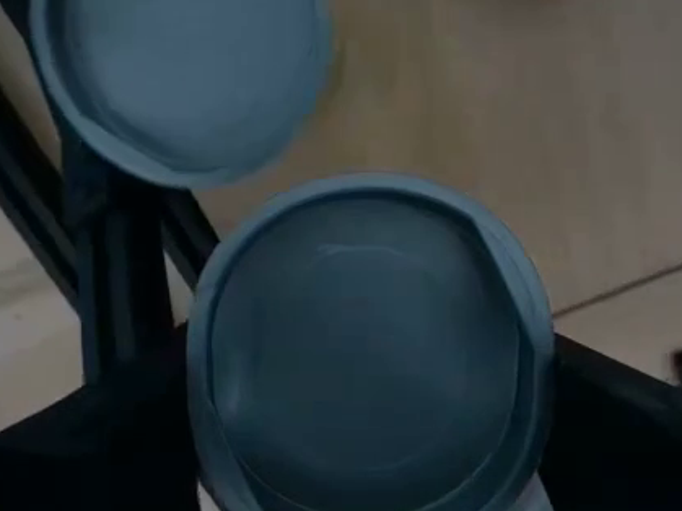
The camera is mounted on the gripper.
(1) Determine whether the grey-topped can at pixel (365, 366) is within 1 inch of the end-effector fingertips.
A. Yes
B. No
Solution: A. Yes
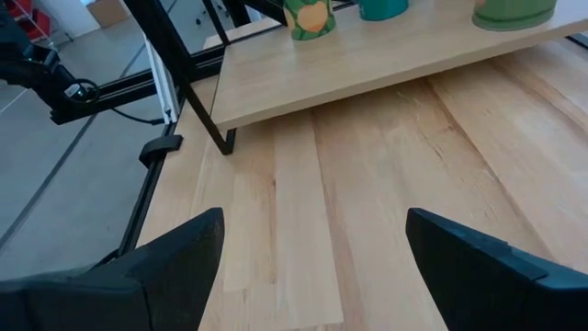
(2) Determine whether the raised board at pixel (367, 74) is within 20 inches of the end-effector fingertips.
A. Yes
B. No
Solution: A. Yes
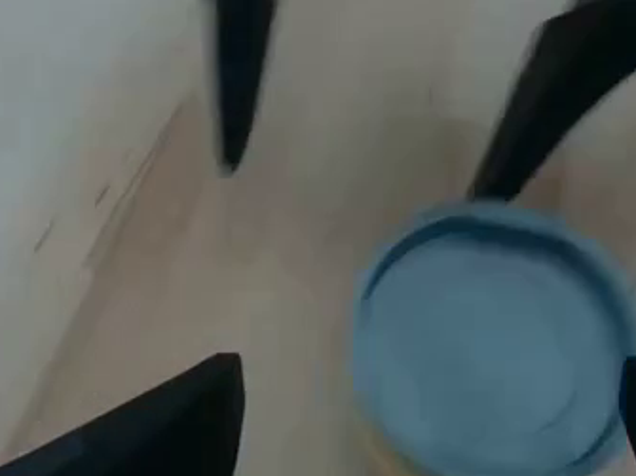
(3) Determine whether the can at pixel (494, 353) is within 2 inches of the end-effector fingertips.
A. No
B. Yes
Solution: B. Yes
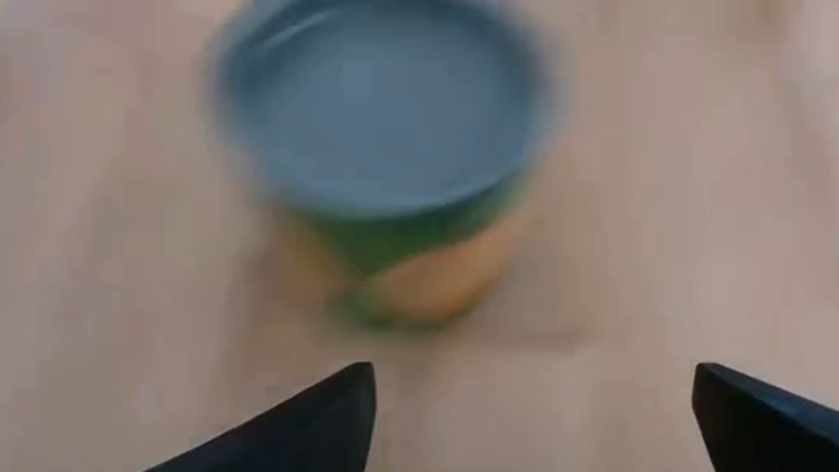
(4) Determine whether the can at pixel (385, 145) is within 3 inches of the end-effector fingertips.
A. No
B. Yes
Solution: B. Yes
